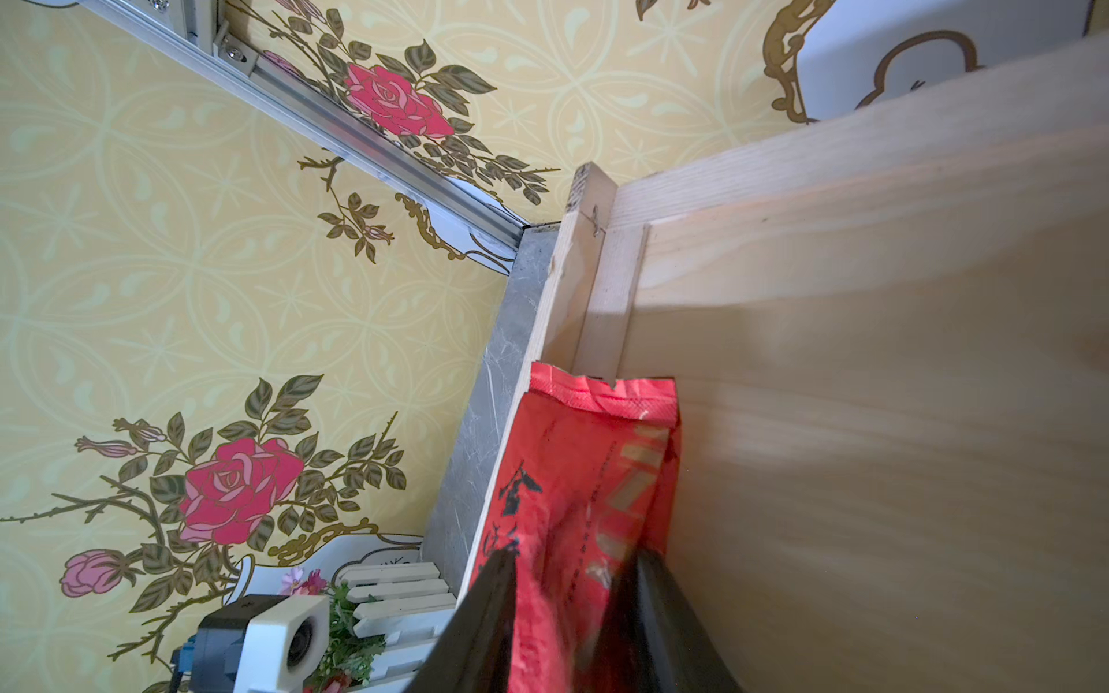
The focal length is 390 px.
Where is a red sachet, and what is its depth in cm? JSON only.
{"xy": [587, 477], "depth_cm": 9.8}
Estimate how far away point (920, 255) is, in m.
0.08
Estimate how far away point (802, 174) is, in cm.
10.2
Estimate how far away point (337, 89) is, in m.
0.45
